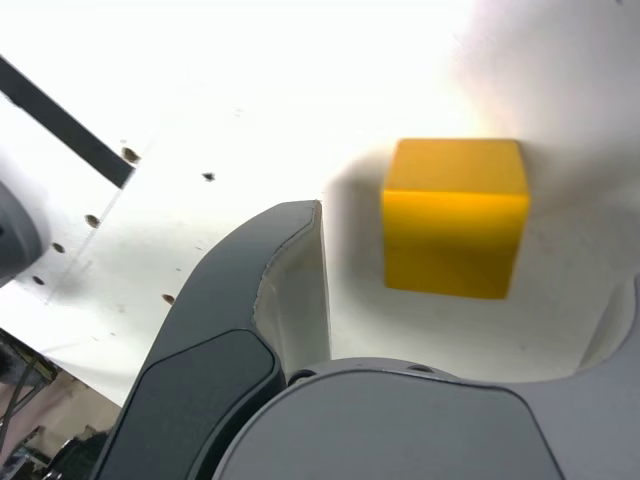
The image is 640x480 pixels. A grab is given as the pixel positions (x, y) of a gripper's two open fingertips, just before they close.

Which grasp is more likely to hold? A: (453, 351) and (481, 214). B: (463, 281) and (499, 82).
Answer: B

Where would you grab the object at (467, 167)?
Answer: [[364, 194], [547, 202]]

